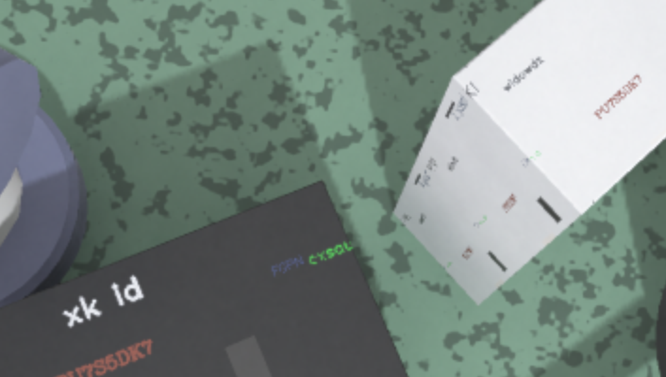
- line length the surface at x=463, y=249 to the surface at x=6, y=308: 20.5 centimeters
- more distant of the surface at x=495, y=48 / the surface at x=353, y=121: the surface at x=353, y=121
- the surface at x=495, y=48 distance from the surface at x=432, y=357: 22.9 centimeters
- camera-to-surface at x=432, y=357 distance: 59.5 centimeters
